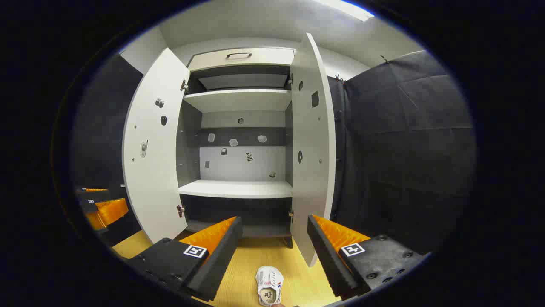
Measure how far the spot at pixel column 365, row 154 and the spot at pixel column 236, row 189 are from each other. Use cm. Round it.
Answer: My estimate is 88 cm.
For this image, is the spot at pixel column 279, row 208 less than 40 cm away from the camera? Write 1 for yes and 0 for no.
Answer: 0
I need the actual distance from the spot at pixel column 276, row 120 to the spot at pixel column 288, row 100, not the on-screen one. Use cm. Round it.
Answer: It's about 18 cm.
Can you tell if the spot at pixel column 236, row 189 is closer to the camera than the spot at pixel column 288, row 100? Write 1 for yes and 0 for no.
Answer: 1
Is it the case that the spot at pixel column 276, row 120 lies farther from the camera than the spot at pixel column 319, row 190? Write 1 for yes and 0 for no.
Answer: 1
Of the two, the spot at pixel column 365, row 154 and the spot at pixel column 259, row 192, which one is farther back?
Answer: The spot at pixel column 365, row 154, I'd say.
